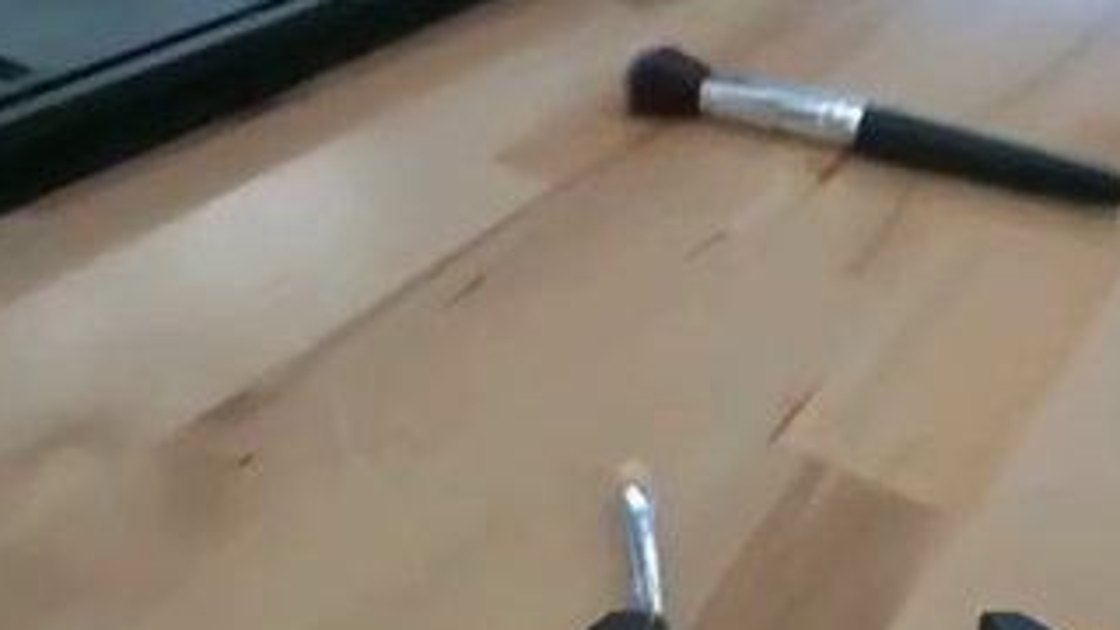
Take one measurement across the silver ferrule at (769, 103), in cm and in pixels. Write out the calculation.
Actual span ≈ 4.6 cm
Endpoints: (700, 87), (857, 124)
Span in pixels = sqrt((857 - 700)^2 + (124 - 87)^2) = 161 px
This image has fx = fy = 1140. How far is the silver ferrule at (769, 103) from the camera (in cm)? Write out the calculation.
Depth = focal length * actual span / span in pixels = 1140 * 4.6 / 161 = 32.6 cm
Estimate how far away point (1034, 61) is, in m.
0.37
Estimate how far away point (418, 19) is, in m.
0.36
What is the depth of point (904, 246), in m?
0.28
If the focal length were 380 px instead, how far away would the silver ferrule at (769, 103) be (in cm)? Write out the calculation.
Depth = focal length * actual span / span in pixels = 380 * 4.6 / 161 = 10.9 cm
